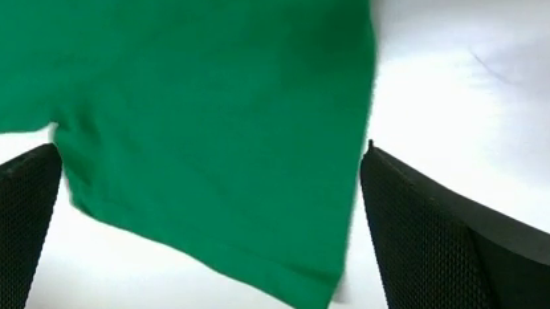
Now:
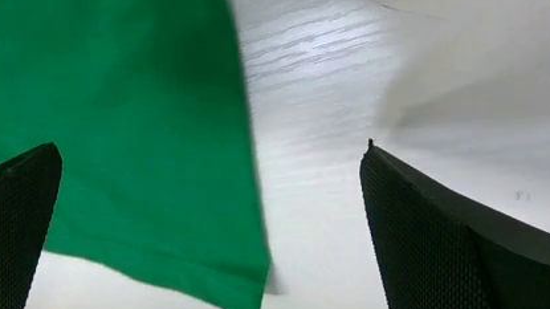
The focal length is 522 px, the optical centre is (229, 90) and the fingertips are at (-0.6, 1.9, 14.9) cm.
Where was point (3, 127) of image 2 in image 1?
[141, 120]
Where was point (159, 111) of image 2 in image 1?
[287, 127]
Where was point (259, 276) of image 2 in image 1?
[331, 281]
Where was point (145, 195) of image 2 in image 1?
[250, 196]
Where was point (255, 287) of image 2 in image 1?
[325, 289]
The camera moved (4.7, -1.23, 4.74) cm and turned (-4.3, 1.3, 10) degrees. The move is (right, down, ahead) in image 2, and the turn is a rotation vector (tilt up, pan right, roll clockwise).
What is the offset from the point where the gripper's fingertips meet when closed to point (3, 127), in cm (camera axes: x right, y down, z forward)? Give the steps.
Match in image 1: (141, 120)
Lens distortion: small
Corrected for the turn = (141, 120) rotated by (4.3, -1.3, -10) degrees = (132, 97)
Parallax in x = 132 − 3 = 129 px
Pixels from centre = 132 − 229 = -97 px
Depth = (focal length × move right − pixels from centre × move ahead) / parallax = (522 × 4.7 − (-97) × 4.74) / 129 = (2453.4 − (-459.78)) / 129 = 2913.18 / 129 = 22.6 cm
Right of the camera = (x − centre x) × depth / focal length = (3 − 229) × 22.6 / 522 = -9.8 cm
Down from the camera = (y − centre y) × depth / focal length = (127 − 90) × 22.6 / 522 = 1.6 cm
From the fingertips = (right, down, depth) − fingertips = (-9.8, 1.6, 22.6) − (-0.6, 1.9, 14.9) = (-9.2, -0.3, 7.7) cm
Between the fingers? no
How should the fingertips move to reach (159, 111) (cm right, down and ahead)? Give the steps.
Match in image 1: (287, 127)
Lens distortion: small
Corrected for the turn = (287, 127) rotated by (4.3, -1.3, -10) degrees = (277, 78)
Parallax in x = 277 − 159 = 118 px
Pixels from centre = 277 − 229 = 48 px
Depth = (focal length × move right − pixels from centre × move ahead) / parallax = (522 × 4.7 − 48 × 4.74) / 118 = (2453.4 − 227.52) / 118 = 2225.88 / 118 = 18.9 cm
Right of the camera = (x − centre x) × depth / focal length = (159 − 229) × 18.9 / 522 = -2.5 cm
Down from the camera = (y − centre y) × depth / focal length = (111 − 90) × 18.9 / 522 = 0.8 cm
From the fingertips = (right, down, depth) − fingertips = (-2.5, 0.8, 18.9) − (-0.6, 1.9, 14.9) = (-1.9, -1.1, 4.0) cm
Between the fingers? no
